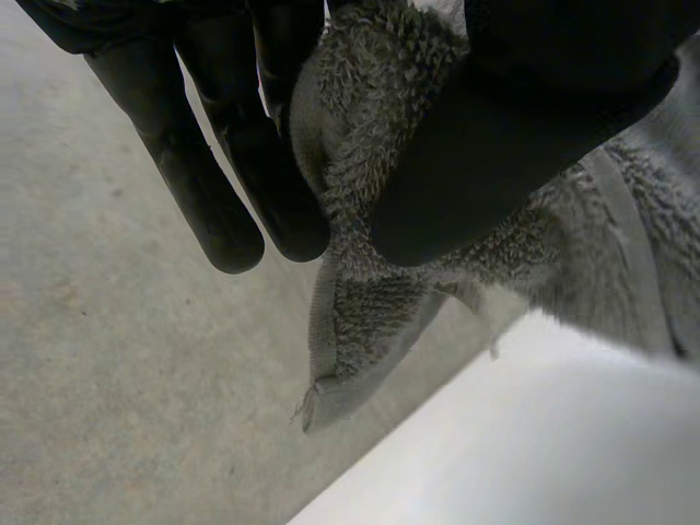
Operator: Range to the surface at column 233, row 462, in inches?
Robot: Its depth is about 22.1 in.
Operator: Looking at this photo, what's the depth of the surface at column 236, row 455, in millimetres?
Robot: Close to 564 mm.
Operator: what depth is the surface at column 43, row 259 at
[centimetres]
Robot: About 52.9 cm from the camera.
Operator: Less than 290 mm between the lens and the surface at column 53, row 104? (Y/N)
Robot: N
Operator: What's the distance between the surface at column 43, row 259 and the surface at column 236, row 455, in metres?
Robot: Straight line: 0.349 m.
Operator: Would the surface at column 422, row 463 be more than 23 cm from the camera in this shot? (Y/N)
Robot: Y
